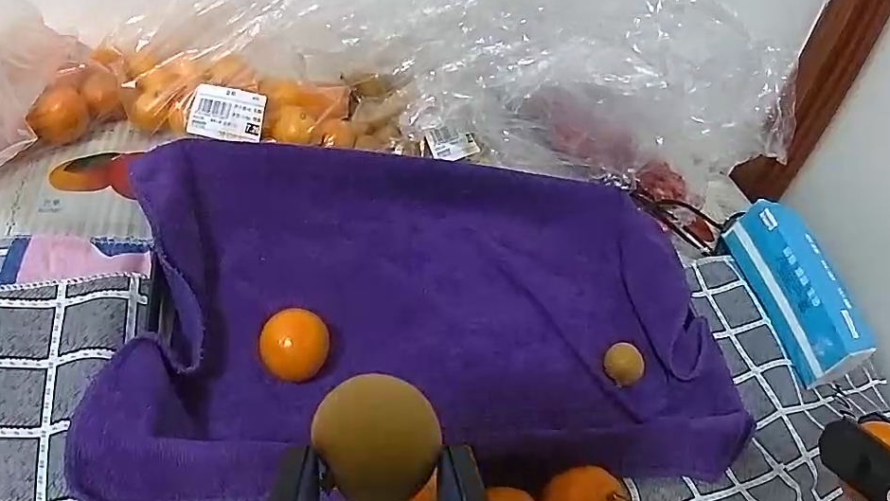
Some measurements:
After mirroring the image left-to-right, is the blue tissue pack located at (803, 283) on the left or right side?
left
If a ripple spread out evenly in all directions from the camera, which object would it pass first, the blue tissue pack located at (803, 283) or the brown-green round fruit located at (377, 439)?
the brown-green round fruit
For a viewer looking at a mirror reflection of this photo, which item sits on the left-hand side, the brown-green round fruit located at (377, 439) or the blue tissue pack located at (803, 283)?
the blue tissue pack
